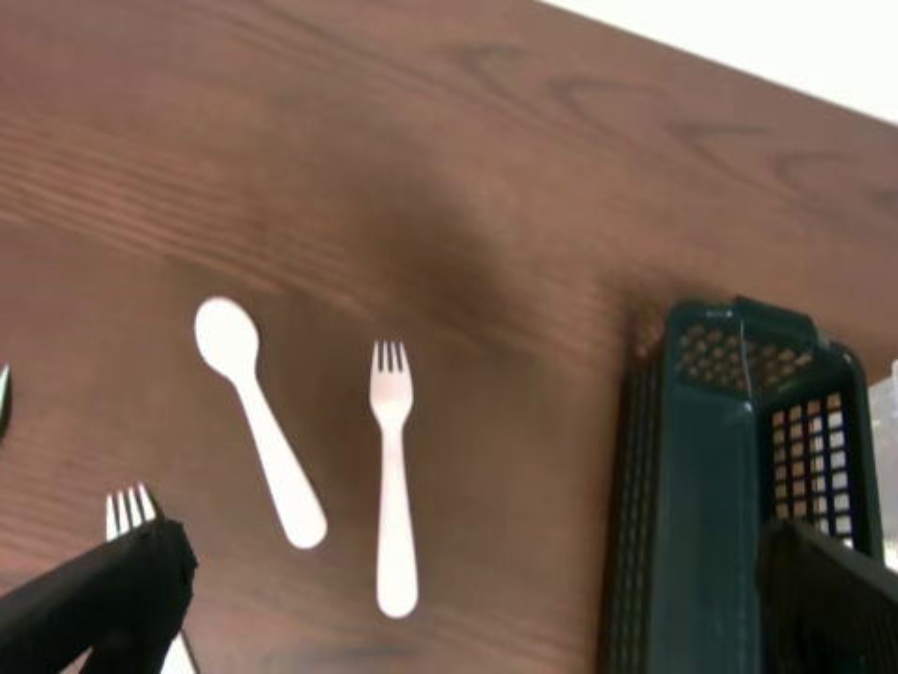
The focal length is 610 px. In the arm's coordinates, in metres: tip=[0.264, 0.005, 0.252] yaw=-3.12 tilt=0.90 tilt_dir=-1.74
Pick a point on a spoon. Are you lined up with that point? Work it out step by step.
Spoon: pixel (225, 330)
Where the gripper would land if lowered vertically: (353, 592)
Gap right in the picture ≈ -0.088 m
Gap up in the picture ≈ 0.143 m
Picture right, in the arm's axes = (cos(yaw), sin(yaw)) = (cos(-3.12), sin(-3.12)) = (-1.000, -0.022)
Picture up, in the arm's axes = (-sin(yaw), cos(yaw)) = (0.022, -1.000)
Move = gap right × picture right + gap up × picture up = -0.088 × (-1.000, -0.022) + 0.143 × (0.022, -1.000) = (0.091, -0.141) m
Goal = tip + move = (0.264, 0.005) + (0.091, -0.141) = (0.355, -0.136) m
Distance to move = √(0.091² + (-0.141)²) = 0.168 m
Lined up (within 0.02 m)? 0.168 ≥ 0.02, so no
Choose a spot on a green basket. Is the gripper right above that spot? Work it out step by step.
Green basket: pixel (745, 427)
Where the gripper would land if lowered vertically: (353, 592)
Gap right in the picture ≈ 0.257 m
Gap up in the picture ≈ 0.108 m
Picture right, in the arm's axes = (cos(yaw), sin(yaw)) = (cos(-3.12), sin(-3.12)) = (-1.000, -0.022)
Picture up, in the arm's axes = (-sin(yaw), cos(yaw)) = (0.022, -1.000)
Move = gap right × picture right + gap up × picture up = 0.257 × (-1.000, -0.022) + 0.108 × (0.022, -1.000) = (-0.255, -0.114) m
Goal = tip + move = (0.264, 0.005) + (-0.255, -0.114) = (0.009, -0.109) m
Distance to move = √((-0.255)² + (-0.114)²) = 0.279 m
Lined up (within 0.02 m)? 0.279 ≥ 0.02, so no
